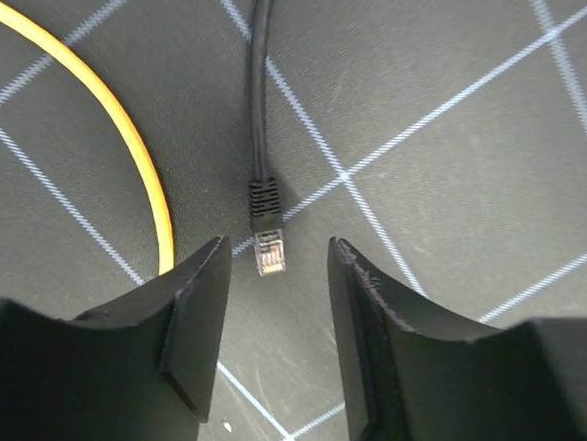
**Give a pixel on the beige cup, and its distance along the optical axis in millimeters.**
Not visible.

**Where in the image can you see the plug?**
(x=268, y=252)

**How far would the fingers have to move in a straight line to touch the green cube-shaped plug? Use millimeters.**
Not found.

